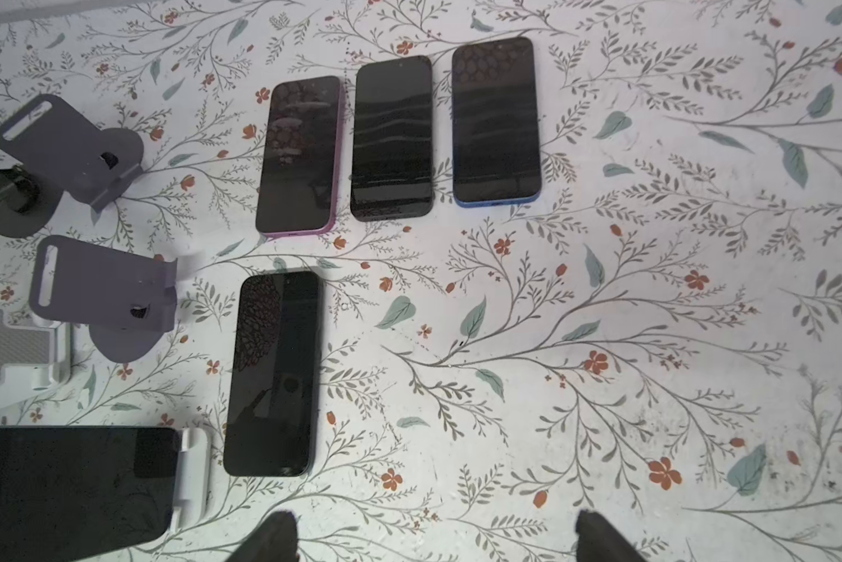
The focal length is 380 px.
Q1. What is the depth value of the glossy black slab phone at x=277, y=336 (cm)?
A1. Somewhere near 29.8 cm.

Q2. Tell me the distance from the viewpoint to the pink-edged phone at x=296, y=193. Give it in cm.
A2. Somewhere near 32.9 cm.

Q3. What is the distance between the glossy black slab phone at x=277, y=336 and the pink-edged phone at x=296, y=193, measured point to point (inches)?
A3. It's about 4.7 in.

